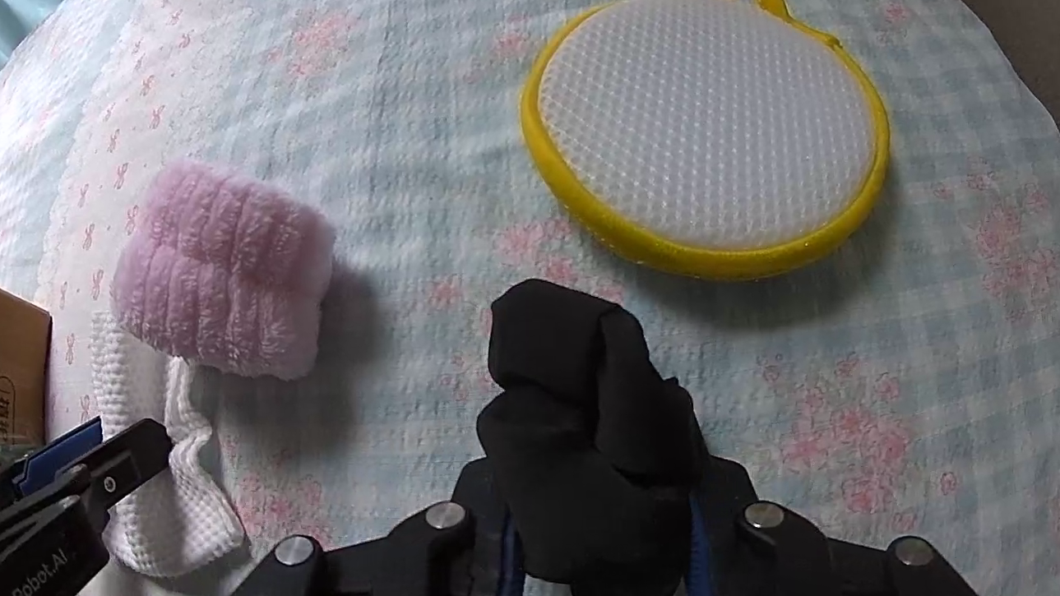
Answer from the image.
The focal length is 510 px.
If the pink fluffy towel @ (225,270) slid sideways at a constant speed, which way, right or left, would get it out of the photo sooner?
Left
If this photo were printed as a transparency, would the pink fluffy towel @ (225,270) appear on the left or right when viewed face-down?
Right
